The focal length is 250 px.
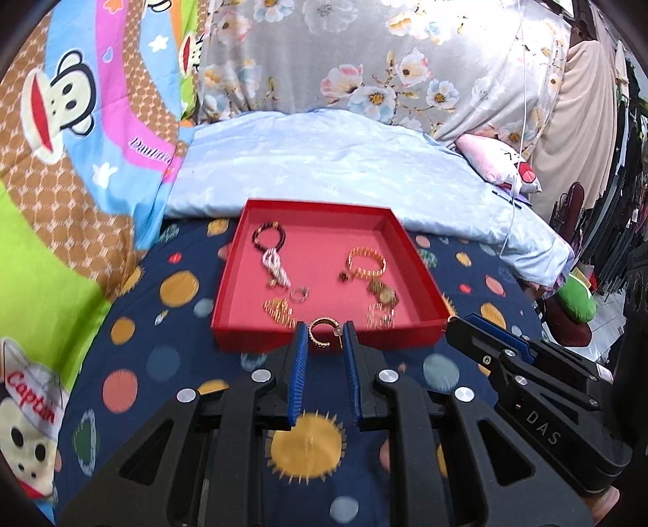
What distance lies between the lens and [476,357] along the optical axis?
0.380 ft

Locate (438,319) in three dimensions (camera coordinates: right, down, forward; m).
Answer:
(0.117, 0.057, 0.232)

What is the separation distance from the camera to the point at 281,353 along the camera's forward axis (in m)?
0.095

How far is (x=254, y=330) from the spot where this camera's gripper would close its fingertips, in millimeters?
95

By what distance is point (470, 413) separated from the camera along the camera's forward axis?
0.181ft

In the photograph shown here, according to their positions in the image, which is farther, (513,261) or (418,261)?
(513,261)

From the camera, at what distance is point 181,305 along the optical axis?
0.855ft

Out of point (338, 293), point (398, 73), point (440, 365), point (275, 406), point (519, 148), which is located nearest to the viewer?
point (275, 406)

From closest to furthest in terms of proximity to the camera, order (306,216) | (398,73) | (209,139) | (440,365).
(440,365), (306,216), (209,139), (398,73)

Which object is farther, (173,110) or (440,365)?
(173,110)

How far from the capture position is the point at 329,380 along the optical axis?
0.726 ft

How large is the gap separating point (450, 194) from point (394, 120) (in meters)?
0.652

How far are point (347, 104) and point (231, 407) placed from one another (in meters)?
1.183

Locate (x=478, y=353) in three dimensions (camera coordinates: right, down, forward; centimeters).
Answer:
(8.7, 5.0, 11.4)

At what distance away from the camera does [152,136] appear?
409 mm

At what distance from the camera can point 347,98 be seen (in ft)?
3.068

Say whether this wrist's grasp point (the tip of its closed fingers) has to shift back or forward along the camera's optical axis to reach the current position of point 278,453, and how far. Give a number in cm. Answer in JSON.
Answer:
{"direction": "forward", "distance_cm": 3.1}

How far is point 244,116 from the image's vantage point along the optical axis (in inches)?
33.57

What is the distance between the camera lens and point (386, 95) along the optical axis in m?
0.908

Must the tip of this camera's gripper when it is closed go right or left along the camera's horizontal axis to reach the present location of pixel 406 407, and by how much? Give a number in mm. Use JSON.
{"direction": "right", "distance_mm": 24}

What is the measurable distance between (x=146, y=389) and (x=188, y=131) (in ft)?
2.319

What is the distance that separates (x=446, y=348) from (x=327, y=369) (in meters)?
0.148

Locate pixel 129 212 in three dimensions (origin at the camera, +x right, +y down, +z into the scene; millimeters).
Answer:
(-295, -77, 288)

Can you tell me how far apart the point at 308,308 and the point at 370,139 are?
0.806m

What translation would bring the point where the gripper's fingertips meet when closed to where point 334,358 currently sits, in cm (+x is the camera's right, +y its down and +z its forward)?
(1.0, 6.1, 10.9)

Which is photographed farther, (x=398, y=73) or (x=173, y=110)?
(x=398, y=73)

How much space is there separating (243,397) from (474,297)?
1.246 feet
